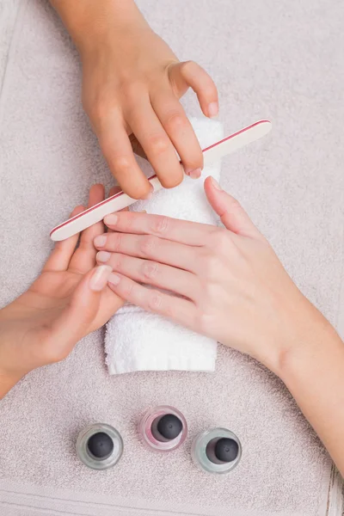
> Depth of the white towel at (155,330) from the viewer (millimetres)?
651
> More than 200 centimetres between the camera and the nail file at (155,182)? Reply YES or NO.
NO
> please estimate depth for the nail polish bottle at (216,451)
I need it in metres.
0.646
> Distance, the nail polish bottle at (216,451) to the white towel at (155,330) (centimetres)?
9.1
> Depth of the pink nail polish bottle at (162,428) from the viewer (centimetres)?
64.6
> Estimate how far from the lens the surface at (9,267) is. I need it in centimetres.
70.1
